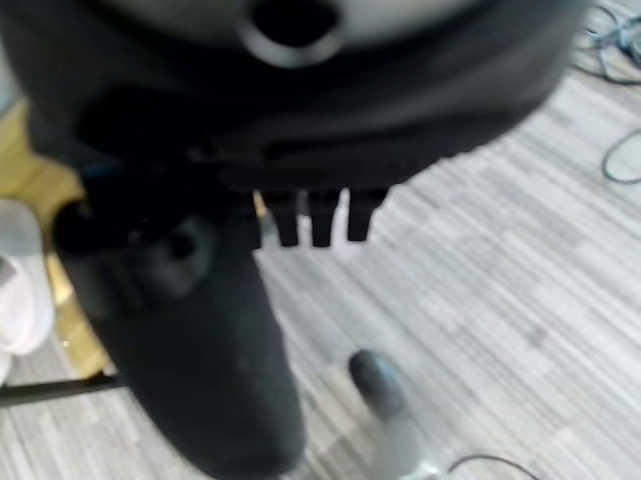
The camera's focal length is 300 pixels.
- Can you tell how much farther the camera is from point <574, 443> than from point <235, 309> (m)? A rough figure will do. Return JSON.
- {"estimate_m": 0.39}
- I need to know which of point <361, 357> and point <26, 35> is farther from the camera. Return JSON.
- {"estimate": "point <361, 357>"}
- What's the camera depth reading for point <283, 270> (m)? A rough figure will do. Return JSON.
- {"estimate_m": 0.62}
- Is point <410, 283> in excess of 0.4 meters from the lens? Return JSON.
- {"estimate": true}
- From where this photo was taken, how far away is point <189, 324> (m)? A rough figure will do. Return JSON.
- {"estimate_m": 0.07}
